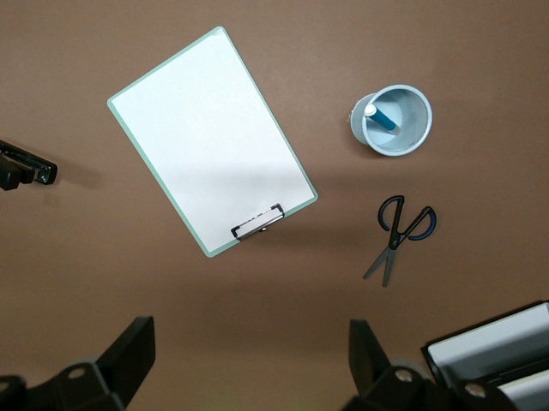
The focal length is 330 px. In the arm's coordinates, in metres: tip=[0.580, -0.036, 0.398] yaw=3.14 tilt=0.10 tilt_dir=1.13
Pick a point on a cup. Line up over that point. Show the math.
Cup: at (395, 128)
Where the gripper would land: (278, 193)
Gap right in the picture ≈ 0.184 m
Gap up in the picture ≈ 0.104 m
Picture right, in the arm's axes = (cos(yaw), sin(yaw)) = (cos(3.14), sin(3.14)) = (-1.000, 0.002)
Picture up, in the arm's axes = (-sin(yaw), cos(yaw)) = (-0.002, -1.000)
Move = gap right × picture right + gap up × picture up = 0.184 × (-1.000, 0.002) + 0.104 × (-0.002, -1.000) = (-0.184, -0.104) m
Target = tip + move = (0.580, -0.036) + (-0.184, -0.104) = (0.396, -0.140) m
Distance to move = √((-0.184)² + (-0.104)²) = 0.211 m
Already lined up (within 0.02 m)? 0.211 ≥ 0.02, so no
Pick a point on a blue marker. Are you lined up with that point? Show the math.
Blue marker: at (371, 111)
Where the gripper would land: (278, 193)
Gap right in the picture ≈ 0.119 m
Gap up in the picture ≈ 0.121 m
Picture right, in the arm's axes = (cos(yaw), sin(yaw)) = (cos(3.14), sin(3.14)) = (-1.000, 0.002)
Picture up, in the arm's axes = (-sin(yaw), cos(yaw)) = (-0.002, -1.000)
Move = gap right × picture right + gap up × picture up = 0.119 × (-1.000, 0.002) + 0.121 × (-0.002, -1.000) = (-0.119, -0.121) m
Target = tip + move = (0.580, -0.036) + (-0.119, -0.121) = (0.461, -0.157) m
Distance to move = √((-0.119)² + (-0.121)²) = 0.170 m
Lined up (within 0.02 m)? 0.170 ≥ 0.02, so no
